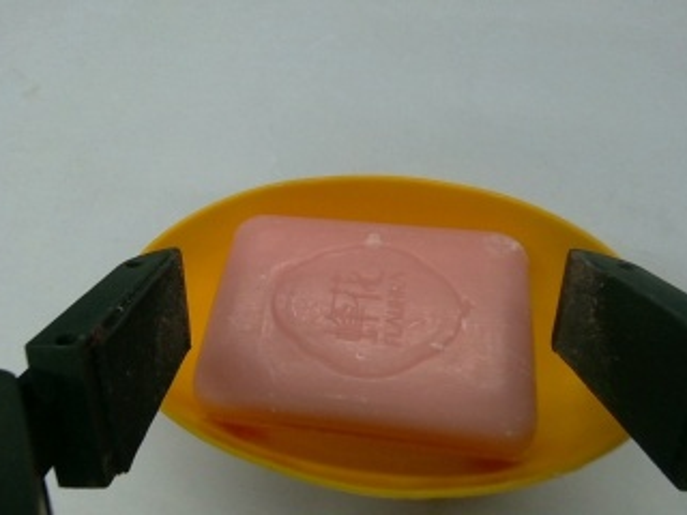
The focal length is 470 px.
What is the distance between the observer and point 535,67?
0.218 metres

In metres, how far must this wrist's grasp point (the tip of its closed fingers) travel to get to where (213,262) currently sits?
0.039

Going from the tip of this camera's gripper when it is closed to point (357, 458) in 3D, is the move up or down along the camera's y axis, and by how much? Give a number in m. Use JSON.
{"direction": "down", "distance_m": 0.036}

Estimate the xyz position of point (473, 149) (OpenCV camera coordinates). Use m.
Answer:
(0.055, -0.046, 0.198)

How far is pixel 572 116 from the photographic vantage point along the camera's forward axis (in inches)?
7.95

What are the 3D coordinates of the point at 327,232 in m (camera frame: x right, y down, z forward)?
(-0.004, -0.006, 0.118)

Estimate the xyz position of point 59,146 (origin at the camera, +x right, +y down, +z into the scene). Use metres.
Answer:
(-0.137, -0.053, 0.220)

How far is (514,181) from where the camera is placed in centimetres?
18.9

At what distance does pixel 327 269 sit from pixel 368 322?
0.017 meters

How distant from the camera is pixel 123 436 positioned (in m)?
0.070

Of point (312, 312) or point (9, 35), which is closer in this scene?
point (312, 312)

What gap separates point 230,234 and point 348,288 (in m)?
0.037

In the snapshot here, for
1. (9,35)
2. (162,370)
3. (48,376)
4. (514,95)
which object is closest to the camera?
(48,376)

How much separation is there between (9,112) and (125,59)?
65 mm

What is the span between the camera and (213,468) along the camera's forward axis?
0.146 meters

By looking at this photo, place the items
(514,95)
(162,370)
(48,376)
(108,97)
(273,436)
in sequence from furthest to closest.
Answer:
(108,97)
(514,95)
(273,436)
(162,370)
(48,376)

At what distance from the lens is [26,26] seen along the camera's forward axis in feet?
0.887

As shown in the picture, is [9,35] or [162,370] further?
[9,35]

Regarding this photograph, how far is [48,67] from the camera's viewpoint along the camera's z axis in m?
0.250

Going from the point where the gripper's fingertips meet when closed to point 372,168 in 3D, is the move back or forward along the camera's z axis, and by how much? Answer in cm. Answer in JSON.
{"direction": "forward", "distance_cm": 8.5}

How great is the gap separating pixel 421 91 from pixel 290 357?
0.158 m

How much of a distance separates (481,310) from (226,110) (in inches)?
6.56

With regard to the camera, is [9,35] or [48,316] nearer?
[48,316]

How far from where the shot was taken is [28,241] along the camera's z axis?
195 millimetres

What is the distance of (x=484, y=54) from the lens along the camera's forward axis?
22.5 centimetres

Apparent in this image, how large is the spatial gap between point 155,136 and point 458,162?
0.140m

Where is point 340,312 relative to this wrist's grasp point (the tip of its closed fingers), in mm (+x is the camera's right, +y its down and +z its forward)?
(-7, 4, -5)
